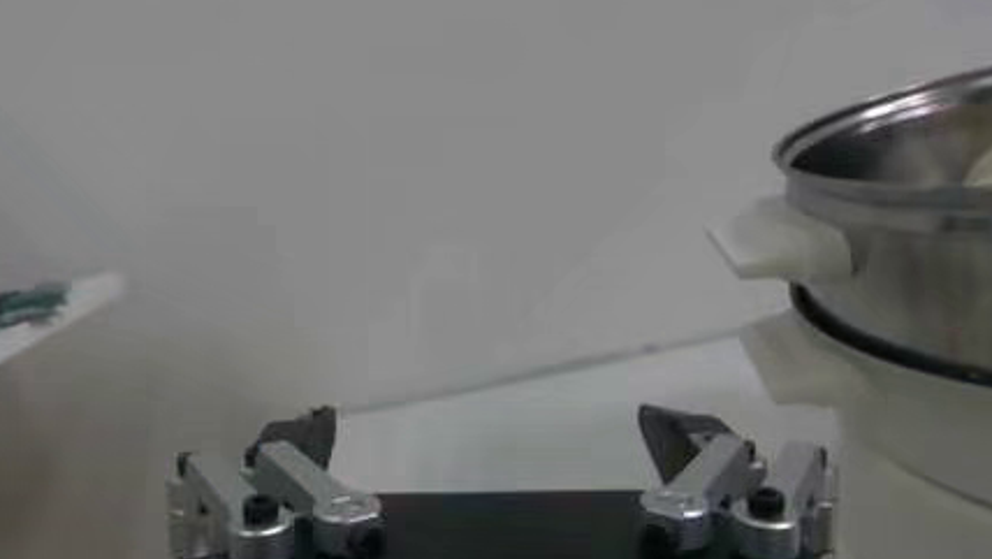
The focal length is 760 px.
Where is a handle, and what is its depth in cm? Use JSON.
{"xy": [775, 244], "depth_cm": 32.0}
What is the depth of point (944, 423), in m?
0.283
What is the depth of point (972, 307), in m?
0.259
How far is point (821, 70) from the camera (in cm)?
65.1
